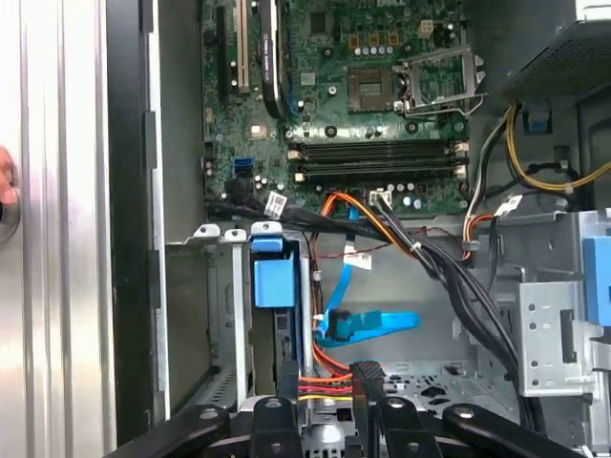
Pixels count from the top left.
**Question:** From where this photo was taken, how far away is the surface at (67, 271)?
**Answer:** 38.1 cm

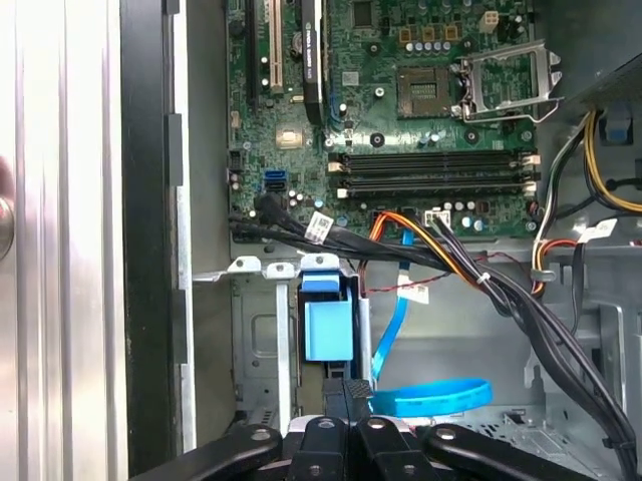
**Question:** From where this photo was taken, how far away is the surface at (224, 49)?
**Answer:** 32.1 cm

